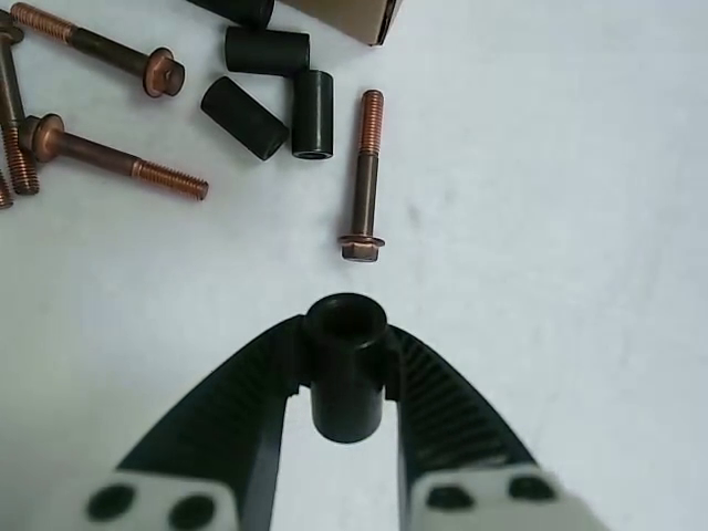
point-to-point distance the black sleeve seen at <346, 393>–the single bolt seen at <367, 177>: 5 inches
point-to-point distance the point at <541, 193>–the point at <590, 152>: 1 inch
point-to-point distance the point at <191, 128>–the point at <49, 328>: 4 inches
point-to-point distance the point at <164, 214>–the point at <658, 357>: 9 inches
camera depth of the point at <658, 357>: 9 inches
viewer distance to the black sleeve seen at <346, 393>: 5 inches
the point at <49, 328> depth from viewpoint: 8 inches
